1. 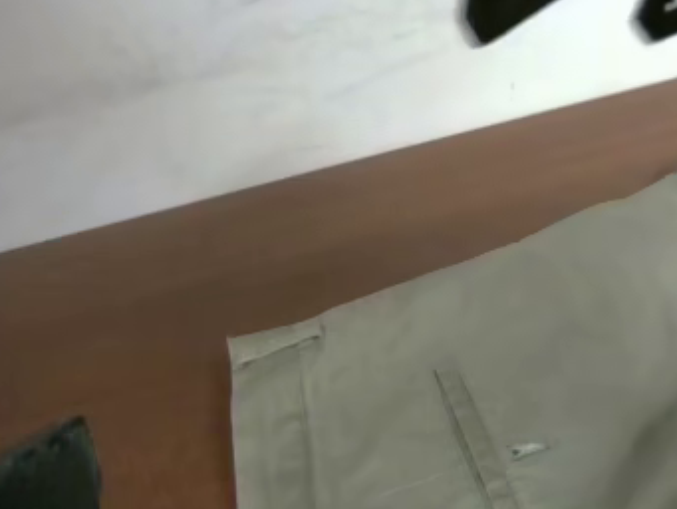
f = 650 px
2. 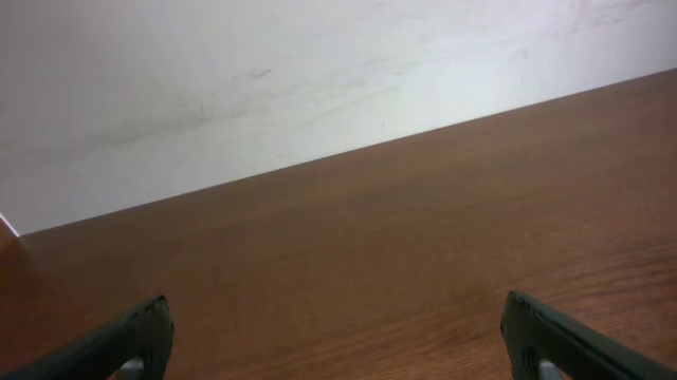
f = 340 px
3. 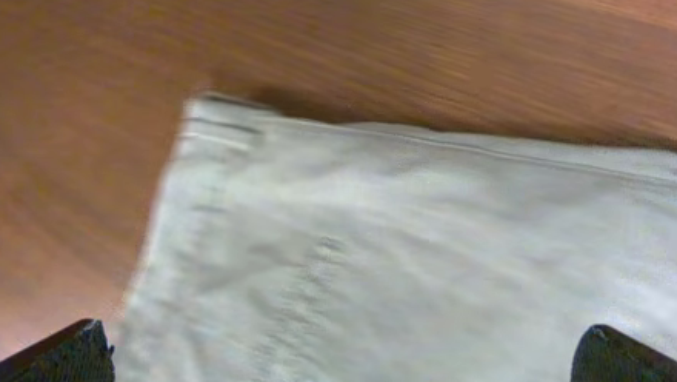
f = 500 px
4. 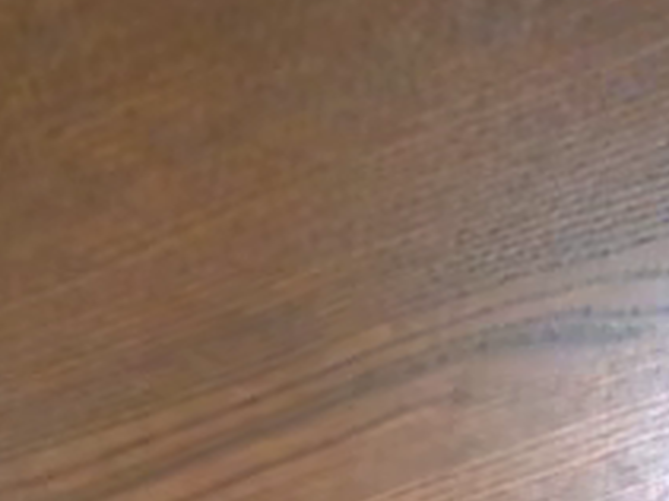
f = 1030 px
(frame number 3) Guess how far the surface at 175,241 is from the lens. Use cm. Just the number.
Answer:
31.9
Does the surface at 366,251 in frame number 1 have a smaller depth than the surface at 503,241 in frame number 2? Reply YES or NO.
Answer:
NO.
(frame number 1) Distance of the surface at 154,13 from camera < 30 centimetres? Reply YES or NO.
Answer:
NO.
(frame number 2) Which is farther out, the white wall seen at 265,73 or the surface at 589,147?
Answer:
white wall seen at 265,73
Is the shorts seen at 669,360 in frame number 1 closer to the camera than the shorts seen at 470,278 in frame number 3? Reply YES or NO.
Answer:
NO.
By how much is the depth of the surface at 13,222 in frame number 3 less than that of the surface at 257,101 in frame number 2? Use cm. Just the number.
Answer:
19.9
